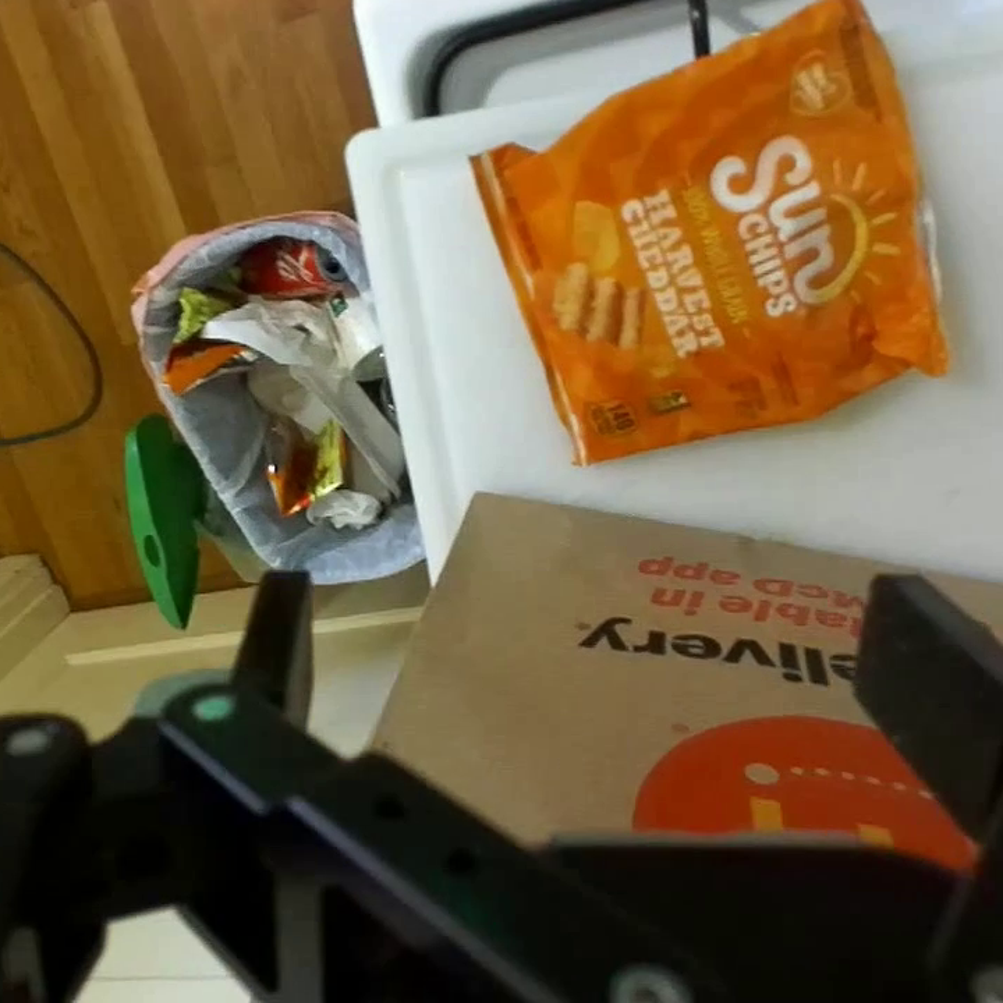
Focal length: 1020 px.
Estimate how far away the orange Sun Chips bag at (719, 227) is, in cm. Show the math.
Real size ≈ 13.6 cm
Endpoints: (667, 75), (786, 422)
Apparent size = √((786 − 667)² + (422 − 75)²) = 367 px
Depth = focal length × real size / apparent size = 1020 × 13.6 / 367 = 37.8 cm
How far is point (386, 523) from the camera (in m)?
1.070
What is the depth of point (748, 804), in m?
0.283
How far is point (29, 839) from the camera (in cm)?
9.3
